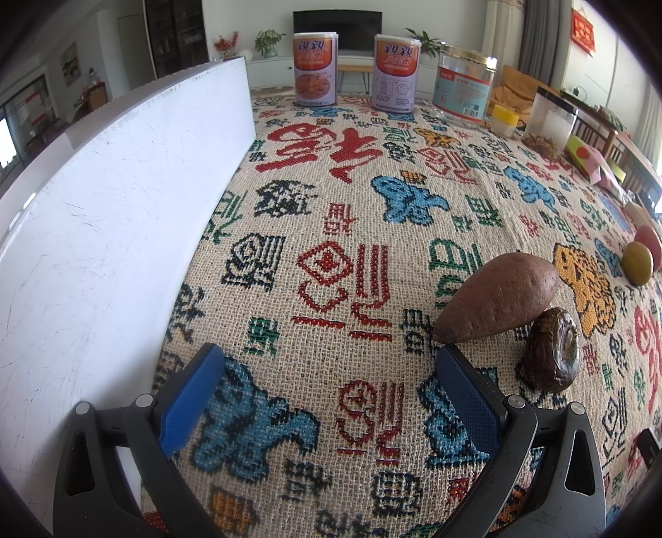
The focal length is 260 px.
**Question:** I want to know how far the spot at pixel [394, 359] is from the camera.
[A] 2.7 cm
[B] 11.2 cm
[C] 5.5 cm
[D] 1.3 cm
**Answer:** B

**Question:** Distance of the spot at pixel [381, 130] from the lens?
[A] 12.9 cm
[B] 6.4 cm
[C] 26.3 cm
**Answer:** C

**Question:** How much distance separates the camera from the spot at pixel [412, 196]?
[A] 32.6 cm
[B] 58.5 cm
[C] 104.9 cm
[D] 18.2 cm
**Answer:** D

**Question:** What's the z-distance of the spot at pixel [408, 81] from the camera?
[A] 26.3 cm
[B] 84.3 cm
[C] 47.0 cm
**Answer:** A

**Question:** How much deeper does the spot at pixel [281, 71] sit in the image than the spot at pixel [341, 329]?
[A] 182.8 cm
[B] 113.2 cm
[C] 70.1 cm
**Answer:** A

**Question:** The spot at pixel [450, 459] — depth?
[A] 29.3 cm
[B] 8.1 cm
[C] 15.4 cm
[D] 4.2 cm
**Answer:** B

